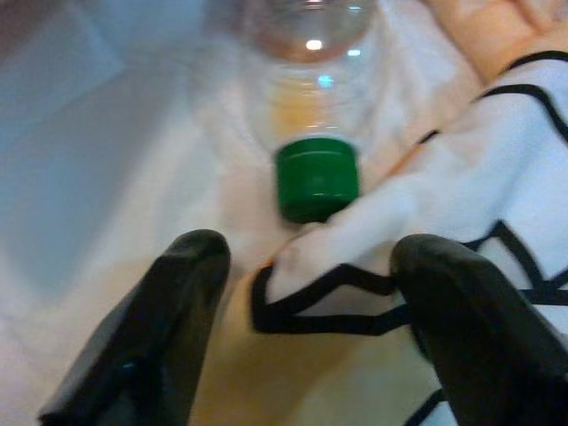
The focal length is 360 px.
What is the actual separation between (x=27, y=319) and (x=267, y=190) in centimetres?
8.6

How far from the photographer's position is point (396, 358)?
0.326ft

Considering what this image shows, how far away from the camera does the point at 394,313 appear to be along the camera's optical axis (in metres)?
0.100

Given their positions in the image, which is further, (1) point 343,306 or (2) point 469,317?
(1) point 343,306

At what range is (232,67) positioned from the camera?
5.74 inches

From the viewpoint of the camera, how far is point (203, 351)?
8.4 cm

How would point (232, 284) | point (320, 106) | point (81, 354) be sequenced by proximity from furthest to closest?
point (320, 106) > point (232, 284) > point (81, 354)

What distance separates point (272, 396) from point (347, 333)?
2.6 centimetres

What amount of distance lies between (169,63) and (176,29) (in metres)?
0.016

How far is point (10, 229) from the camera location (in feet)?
0.372

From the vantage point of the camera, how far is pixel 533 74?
0.432ft

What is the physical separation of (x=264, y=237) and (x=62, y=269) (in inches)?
2.58

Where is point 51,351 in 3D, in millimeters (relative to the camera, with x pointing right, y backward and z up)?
(-73, -109, -42)

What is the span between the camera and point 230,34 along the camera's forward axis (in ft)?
0.489

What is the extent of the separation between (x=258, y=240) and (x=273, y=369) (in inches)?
1.62

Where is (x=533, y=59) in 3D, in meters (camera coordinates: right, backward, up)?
(0.096, -0.140, 0.061)

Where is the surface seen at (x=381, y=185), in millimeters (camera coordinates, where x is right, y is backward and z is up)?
(29, -114, 9)

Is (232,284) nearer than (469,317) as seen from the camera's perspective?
No

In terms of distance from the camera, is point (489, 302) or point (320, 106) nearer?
point (489, 302)

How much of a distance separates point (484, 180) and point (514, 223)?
16 mm

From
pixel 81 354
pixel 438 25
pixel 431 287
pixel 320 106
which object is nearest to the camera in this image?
pixel 81 354

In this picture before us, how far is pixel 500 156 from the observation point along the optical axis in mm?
112

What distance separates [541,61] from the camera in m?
0.136
